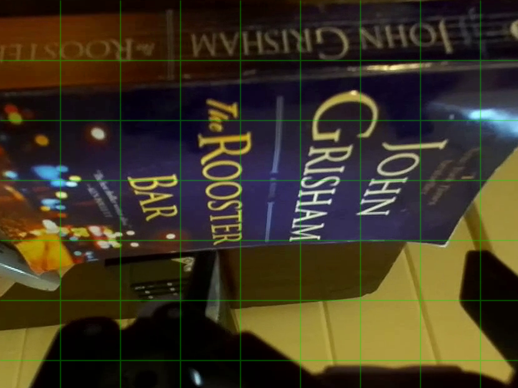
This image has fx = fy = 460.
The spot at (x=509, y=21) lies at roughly 125 mm from the camera.
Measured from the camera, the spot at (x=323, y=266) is 299 mm away.
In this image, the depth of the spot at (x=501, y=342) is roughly 135 mm.
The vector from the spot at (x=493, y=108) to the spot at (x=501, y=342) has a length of 69 mm.
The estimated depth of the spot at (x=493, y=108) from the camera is 132 mm.
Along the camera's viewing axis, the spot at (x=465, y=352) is 369 mm out.
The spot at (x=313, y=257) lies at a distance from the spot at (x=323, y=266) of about 18 mm.
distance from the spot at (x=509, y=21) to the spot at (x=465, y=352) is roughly 317 mm
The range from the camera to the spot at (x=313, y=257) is 285 mm.
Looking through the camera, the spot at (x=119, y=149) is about 136 mm away.
